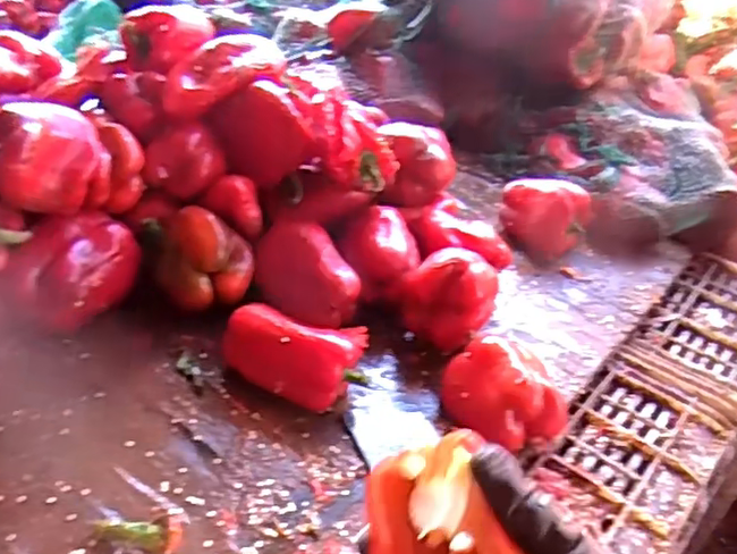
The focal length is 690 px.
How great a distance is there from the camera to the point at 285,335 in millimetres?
606

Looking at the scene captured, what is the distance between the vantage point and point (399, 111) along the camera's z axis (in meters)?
1.085

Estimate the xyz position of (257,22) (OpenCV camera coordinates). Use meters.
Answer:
(-0.220, -0.505, 1.383)

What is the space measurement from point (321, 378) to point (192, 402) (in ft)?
0.387

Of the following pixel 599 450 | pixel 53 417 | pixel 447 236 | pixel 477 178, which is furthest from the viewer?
pixel 477 178

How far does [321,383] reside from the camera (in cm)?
59.7

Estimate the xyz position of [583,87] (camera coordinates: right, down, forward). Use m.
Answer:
(0.336, -0.295, 1.095)

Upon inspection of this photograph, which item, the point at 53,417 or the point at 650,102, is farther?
the point at 650,102

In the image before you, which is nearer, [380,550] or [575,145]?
[380,550]

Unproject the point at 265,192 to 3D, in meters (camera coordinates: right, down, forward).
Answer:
(-0.112, -0.092, 0.756)

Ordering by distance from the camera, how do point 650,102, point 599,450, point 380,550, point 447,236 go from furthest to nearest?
point 650,102, point 447,236, point 599,450, point 380,550

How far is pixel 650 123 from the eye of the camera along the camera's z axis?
3.370 feet

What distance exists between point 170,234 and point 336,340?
21.8 cm

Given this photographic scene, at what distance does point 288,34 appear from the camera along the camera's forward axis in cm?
121.5

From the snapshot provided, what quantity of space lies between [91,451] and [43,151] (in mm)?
258

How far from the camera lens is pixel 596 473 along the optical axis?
636 mm

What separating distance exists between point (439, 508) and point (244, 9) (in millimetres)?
1313

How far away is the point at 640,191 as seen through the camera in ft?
3.025

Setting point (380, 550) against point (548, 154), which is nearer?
point (380, 550)

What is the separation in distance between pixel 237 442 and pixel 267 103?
0.345m

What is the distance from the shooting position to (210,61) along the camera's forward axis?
0.725 m

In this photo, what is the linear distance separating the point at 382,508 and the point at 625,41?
3.188 ft

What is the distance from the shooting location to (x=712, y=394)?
72.8 cm
